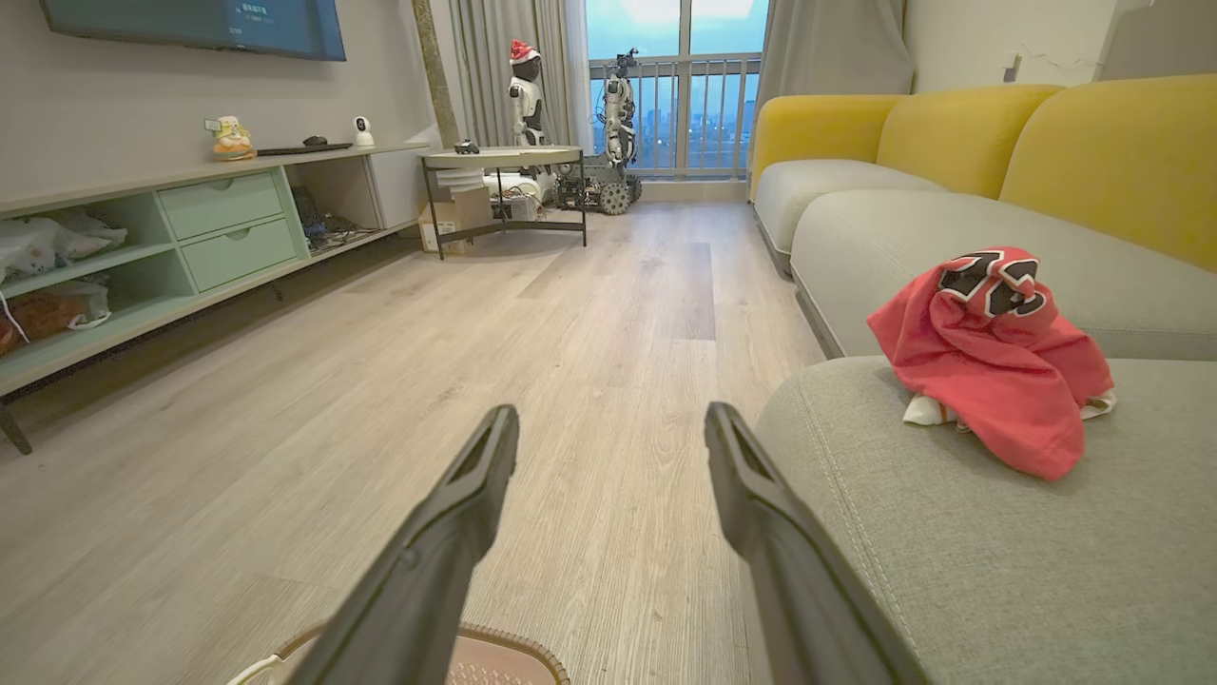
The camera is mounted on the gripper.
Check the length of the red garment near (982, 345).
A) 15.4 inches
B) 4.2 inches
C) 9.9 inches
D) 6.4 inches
D
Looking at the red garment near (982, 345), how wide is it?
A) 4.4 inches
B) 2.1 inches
A
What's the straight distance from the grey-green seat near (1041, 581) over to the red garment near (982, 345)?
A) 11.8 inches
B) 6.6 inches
B
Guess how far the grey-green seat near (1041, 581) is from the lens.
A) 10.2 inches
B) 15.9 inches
A
